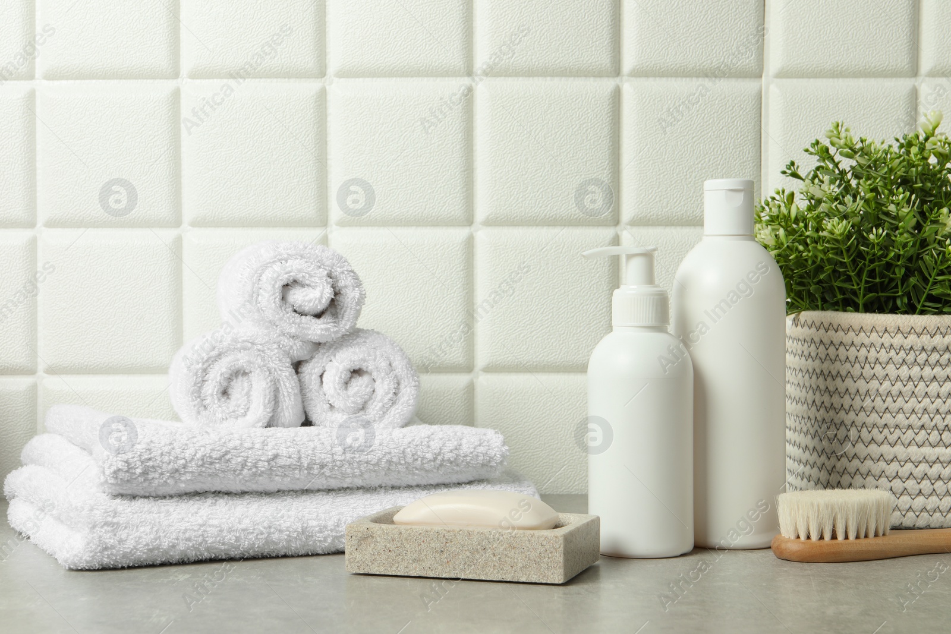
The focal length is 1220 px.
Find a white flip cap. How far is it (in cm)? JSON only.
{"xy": [729, 207], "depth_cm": 66.5}
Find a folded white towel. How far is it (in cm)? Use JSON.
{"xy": [261, 454], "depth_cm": 66.2}
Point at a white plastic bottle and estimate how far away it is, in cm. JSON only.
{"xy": [735, 370], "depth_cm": 65.1}
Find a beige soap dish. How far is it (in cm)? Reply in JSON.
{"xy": [472, 551], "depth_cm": 60.4}
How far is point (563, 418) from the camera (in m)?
0.844
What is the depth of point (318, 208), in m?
0.842
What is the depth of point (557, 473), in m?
0.845
